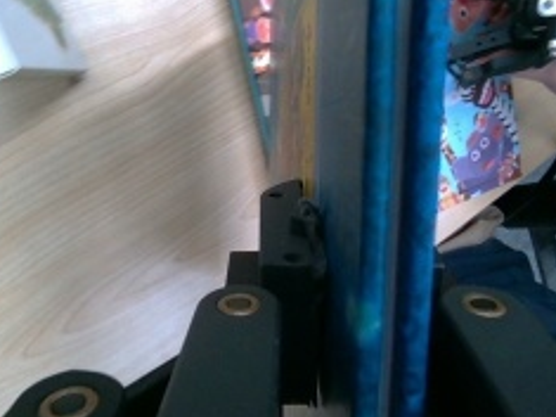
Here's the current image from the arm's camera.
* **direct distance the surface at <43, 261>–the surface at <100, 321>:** 0.056 m
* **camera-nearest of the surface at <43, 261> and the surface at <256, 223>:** The surface at <43, 261>
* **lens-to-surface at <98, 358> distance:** 0.356 m
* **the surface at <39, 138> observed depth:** 0.322 m
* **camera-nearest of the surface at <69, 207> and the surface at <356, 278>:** The surface at <356, 278>
